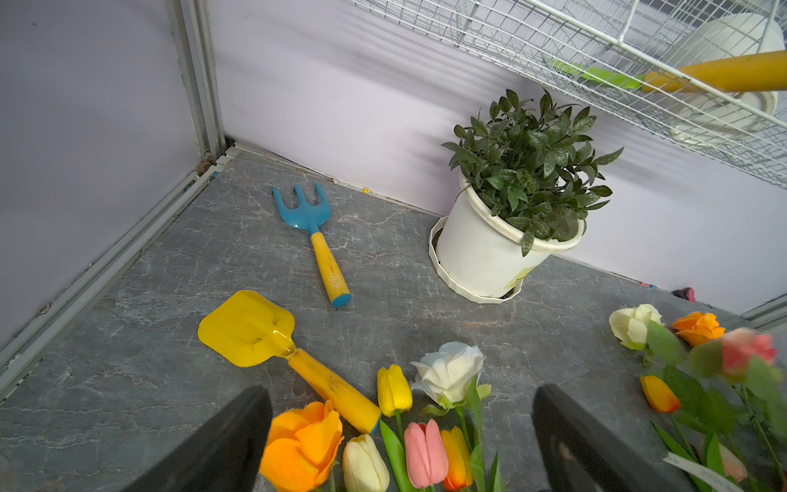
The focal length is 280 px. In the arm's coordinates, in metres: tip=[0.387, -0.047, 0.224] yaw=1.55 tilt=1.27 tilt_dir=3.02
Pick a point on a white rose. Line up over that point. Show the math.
White rose: at (449, 367)
Where the gripper would land: (332, 472)
Error right in the image ≈ 0.098 m
Error up in the image ≈ 0.076 m
Image right, in the arm's axes = (cos(yaw), sin(yaw)) = (cos(1.55), sin(1.55)) = (0.021, 1.000)
Image up, in the arm's axes = (-sin(yaw), cos(yaw)) = (-1.000, 0.021)
Move = error right · image right + error up · image up = 0.098 · (0.021, 1.000) + 0.076 · (-1.000, 0.021) = (-0.074, 0.100) m
Goal = tip + move = (0.387, -0.047) + (-0.074, 0.100) = (0.313, 0.053) m
Distance to move = √((-0.074)² + 0.100²) = 0.124 m
Lined up before moving (within 0.02 m)? 0.124 ≥ 0.02, so no
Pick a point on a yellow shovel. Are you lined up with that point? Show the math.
Yellow shovel: at (247, 330)
Where the gripper would land: (332, 472)
Error right in the image ≈ -0.098 m
Error up in the image ≈ 0.104 m
Image right, in the arm's axes = (cos(yaw), sin(yaw)) = (cos(1.55), sin(1.55)) = (0.021, 1.000)
Image up, in the arm's axes = (-sin(yaw), cos(yaw)) = (-1.000, 0.021)
Move = error right · image right + error up · image up = -0.098 · (0.021, 1.000) + 0.104 · (-1.000, 0.021) = (-0.106, -0.096) m
Goal = tip + move = (0.387, -0.047) + (-0.106, -0.096) = (0.281, -0.143) m
Distance to move = √((-0.106)² + (-0.096)²) = 0.143 m
Lined up (within 0.02 m)? 0.143 ≥ 0.02, so no
